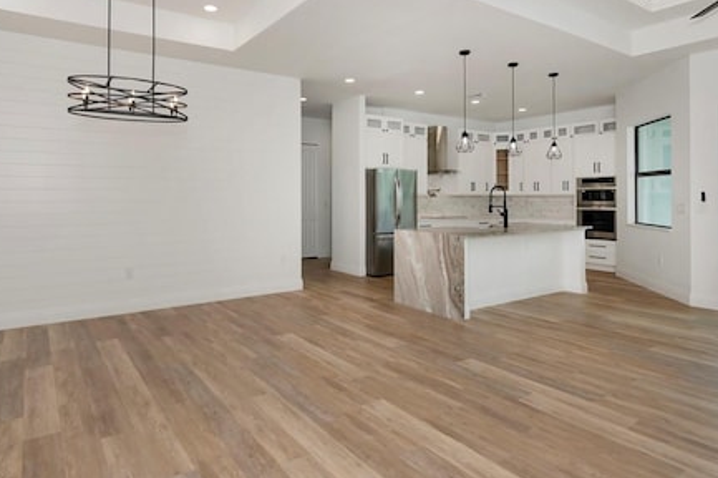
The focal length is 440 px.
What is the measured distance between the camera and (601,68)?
5861mm

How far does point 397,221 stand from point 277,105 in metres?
2.82

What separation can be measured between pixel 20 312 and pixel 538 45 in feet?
20.4

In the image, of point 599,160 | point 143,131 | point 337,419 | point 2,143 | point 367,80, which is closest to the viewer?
point 337,419

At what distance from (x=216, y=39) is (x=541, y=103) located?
583 cm

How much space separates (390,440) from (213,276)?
372 cm

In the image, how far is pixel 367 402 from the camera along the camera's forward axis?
2905mm

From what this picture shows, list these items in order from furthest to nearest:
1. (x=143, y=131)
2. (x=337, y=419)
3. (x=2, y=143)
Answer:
(x=143, y=131) > (x=2, y=143) > (x=337, y=419)

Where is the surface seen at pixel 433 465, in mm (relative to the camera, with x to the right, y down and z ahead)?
(346, 1091, 2274)

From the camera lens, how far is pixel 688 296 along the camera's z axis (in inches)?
226

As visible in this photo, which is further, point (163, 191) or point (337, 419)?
point (163, 191)

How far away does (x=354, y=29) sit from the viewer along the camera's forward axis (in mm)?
4187

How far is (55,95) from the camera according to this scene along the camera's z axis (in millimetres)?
4276

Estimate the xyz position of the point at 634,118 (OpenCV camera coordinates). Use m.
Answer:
(4.14, -1.86, 6.90)

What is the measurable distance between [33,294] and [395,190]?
17.1 feet

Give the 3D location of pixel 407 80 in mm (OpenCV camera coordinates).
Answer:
(667, -2303, 6189)

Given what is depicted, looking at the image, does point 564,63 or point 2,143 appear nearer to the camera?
point 2,143

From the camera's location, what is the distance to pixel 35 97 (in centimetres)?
418

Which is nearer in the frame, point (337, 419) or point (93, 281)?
point (337, 419)

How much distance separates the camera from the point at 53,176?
14.3 ft

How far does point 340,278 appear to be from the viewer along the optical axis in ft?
23.6

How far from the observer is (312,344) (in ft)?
13.0

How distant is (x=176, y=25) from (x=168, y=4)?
255mm
